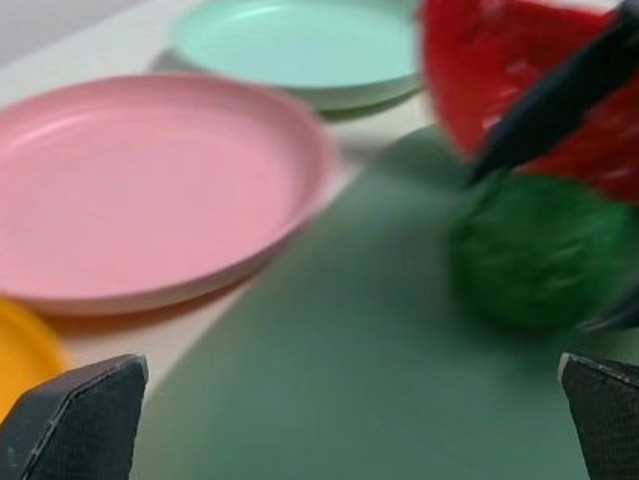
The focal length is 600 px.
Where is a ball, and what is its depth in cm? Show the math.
Pixel: (539, 249)
Opposite edges: (456, 217), (615, 289)
Size in the image = sqrt((615 - 456)^2 + (289 - 217)^2) = 175 px
Real size ≈ 5.9 cm
Distance from the camera = focal length * real size / size in the image = 600 * 5.9 / 175 = 20.2 cm
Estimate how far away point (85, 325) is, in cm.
23.4
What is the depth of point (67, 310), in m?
0.22
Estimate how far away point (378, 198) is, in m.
0.29
